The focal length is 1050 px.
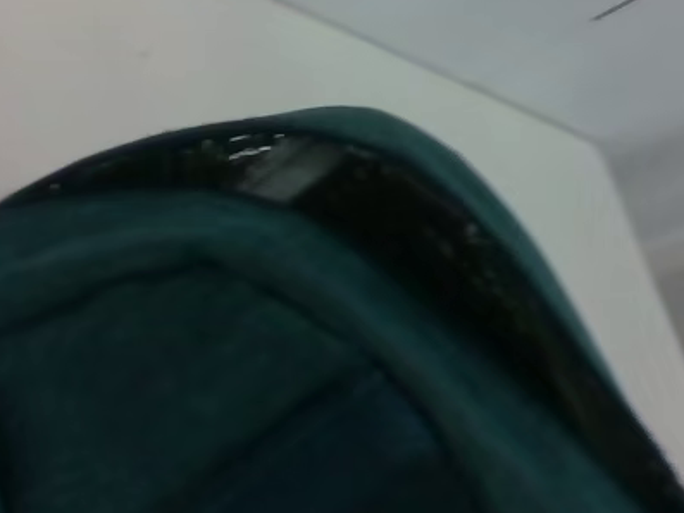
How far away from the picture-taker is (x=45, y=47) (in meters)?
0.41

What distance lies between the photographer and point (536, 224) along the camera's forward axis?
0.76 meters

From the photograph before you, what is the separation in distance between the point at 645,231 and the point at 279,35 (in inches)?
34.12

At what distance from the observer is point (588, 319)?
773mm

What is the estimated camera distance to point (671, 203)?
1226 mm

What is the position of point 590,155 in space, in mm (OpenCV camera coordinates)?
(224, -91, 945)

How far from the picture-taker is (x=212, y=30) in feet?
1.70

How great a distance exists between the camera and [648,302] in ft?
2.97

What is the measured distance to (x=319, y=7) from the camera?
0.60m

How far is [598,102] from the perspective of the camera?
0.86 m

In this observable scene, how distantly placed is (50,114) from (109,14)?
2.98 inches

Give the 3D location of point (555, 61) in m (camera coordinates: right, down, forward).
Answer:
(0.155, -0.142, 0.759)

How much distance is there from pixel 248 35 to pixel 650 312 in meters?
0.50

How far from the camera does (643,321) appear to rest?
87.6 cm

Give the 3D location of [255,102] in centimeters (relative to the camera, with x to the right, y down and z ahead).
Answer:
(-4.3, -7.8, 52.3)

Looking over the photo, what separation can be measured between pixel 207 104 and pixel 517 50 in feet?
1.01
